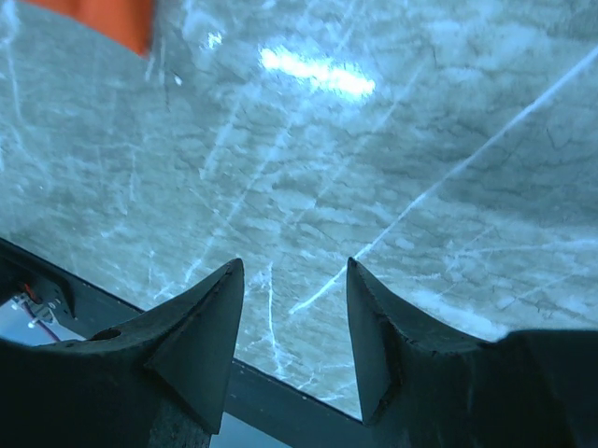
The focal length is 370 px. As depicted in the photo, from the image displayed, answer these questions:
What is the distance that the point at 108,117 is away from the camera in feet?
0.777

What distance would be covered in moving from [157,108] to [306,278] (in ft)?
0.461

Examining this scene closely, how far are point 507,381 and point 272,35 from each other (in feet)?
0.549

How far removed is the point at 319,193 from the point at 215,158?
67 millimetres

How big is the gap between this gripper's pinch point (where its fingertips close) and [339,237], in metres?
0.071

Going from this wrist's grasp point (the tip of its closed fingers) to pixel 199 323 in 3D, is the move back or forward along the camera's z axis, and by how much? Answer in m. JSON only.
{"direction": "back", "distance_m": 0.059}

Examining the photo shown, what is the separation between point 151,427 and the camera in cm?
6.8

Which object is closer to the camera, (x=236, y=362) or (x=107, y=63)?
(x=107, y=63)

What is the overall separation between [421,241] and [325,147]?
71mm

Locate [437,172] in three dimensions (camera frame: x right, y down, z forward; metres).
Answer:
(0.061, -0.023, 0.170)

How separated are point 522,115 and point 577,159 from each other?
0.028 metres

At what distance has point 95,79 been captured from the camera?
223mm

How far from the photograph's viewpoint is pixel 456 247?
0.189 metres

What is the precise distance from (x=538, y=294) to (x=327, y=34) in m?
0.162

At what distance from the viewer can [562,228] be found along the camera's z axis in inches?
6.35

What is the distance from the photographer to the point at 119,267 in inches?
13.62

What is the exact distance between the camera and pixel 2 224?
399mm

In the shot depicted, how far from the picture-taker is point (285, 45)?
165 millimetres

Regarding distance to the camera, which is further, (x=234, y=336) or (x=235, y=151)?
(x=235, y=151)

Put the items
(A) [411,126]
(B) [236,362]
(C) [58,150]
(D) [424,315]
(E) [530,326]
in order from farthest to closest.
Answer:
1. (B) [236,362]
2. (C) [58,150]
3. (E) [530,326]
4. (A) [411,126]
5. (D) [424,315]

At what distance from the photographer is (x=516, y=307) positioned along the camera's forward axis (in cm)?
19.4

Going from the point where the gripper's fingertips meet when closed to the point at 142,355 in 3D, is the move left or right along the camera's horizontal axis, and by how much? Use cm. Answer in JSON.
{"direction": "left", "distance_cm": 2.2}

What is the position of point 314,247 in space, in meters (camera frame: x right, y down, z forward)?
(0.005, 0.016, 0.229)

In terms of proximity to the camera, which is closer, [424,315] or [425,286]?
[424,315]

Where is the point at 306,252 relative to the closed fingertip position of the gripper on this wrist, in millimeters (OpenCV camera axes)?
(6, 1, 84)

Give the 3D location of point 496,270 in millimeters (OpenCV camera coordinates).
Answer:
(97, 25, 186)

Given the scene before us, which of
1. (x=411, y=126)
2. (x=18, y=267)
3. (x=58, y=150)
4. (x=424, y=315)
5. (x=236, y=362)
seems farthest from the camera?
(x=18, y=267)
